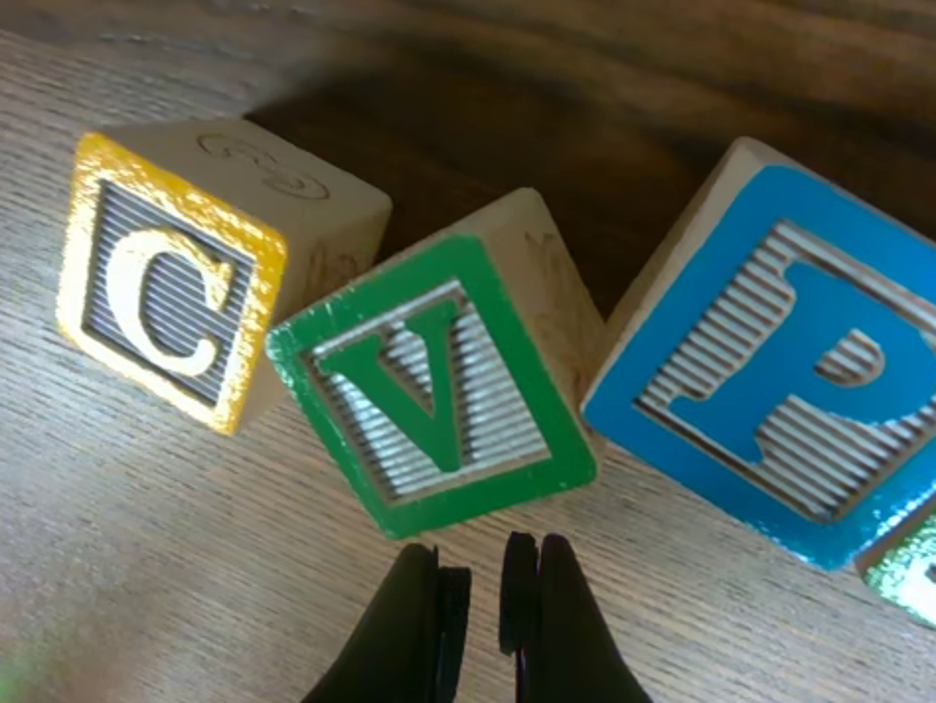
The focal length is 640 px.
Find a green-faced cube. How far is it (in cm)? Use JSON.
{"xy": [433, 364], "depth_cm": 7.0}
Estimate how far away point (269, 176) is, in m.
0.083
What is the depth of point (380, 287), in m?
0.069
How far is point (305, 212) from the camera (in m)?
0.078
